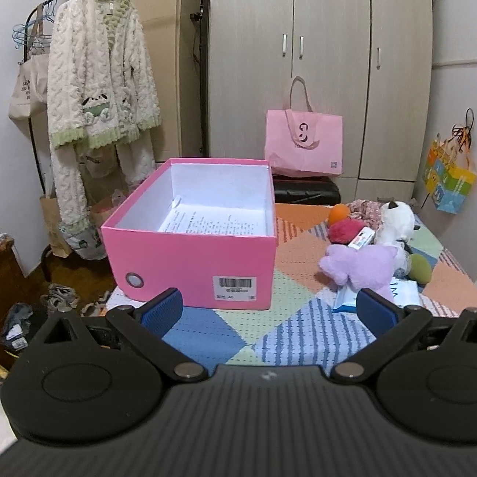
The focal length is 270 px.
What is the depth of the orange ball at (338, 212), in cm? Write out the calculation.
Physical span ≈ 4.4 cm
Endpoints: (327, 218), (348, 208)
Apparent span = sqrt((348 - 327)^2 + (218 - 208)^2) = 23 px
Distance = focal length * physical span / apparent span = 270 * 4.4 / 23 = 51.7 cm
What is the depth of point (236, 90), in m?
1.026
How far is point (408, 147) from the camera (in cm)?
117.4
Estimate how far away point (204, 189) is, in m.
0.537
